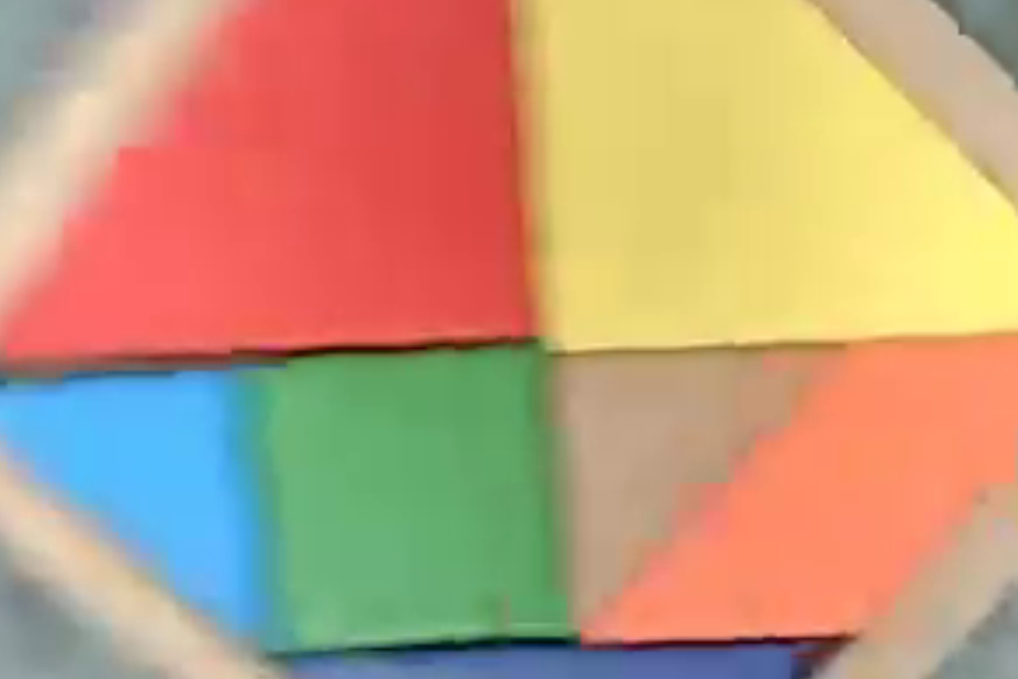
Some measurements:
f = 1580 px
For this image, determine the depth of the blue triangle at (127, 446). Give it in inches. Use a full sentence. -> Relative to the camera, the blue triangle at (127, 446) sits at a depth of 7 inches.
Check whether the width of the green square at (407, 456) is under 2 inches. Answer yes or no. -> Yes.
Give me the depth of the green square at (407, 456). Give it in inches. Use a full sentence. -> From the viewpoint of this photo, the green square at (407, 456) is 7 inches away.
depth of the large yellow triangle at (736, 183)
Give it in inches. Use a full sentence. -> The camera sees the large yellow triangle at (736, 183) at a depth of 7 inches.
